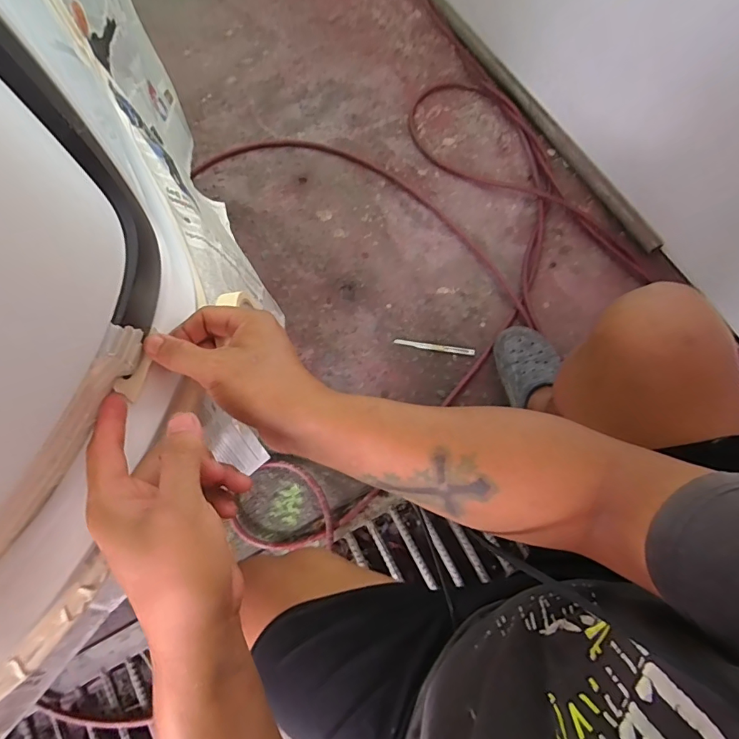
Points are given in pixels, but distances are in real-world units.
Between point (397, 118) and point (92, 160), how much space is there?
1.035 metres

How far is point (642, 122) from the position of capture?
3.006 feet

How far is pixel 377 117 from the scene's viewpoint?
1151 millimetres

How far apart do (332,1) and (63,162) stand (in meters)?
1.430

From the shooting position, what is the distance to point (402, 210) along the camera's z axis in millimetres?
1045

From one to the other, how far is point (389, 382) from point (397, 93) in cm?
79.3

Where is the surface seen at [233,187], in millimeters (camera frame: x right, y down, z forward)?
(-322, -430, 1073)

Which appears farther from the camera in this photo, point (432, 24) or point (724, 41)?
point (432, 24)

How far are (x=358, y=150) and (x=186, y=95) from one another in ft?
1.610

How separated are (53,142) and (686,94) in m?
0.953

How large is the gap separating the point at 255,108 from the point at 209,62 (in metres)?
0.219

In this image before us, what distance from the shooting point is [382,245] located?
1.020m

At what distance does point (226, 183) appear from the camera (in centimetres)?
107.6

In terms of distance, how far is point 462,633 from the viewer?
468 millimetres

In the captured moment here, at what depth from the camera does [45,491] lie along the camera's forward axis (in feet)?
0.977

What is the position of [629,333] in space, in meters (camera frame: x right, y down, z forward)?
(0.238, -0.033, 0.412)

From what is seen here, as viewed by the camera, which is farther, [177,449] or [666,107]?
[666,107]

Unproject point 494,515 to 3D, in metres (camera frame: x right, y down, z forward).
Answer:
(0.090, 0.106, 0.326)

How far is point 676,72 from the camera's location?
785 millimetres

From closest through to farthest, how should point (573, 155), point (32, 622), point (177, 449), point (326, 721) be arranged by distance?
point (177, 449) < point (32, 622) < point (326, 721) < point (573, 155)

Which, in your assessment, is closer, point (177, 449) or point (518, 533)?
point (177, 449)

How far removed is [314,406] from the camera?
30.5 centimetres

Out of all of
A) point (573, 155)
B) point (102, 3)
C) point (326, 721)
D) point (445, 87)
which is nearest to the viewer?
point (326, 721)
